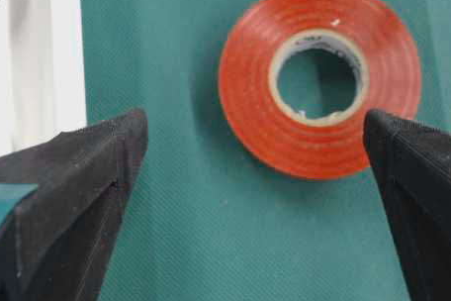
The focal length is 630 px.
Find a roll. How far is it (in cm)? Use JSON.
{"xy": [332, 17], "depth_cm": 23.3}
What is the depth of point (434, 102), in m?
0.244
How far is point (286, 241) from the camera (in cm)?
23.7
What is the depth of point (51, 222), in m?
0.111
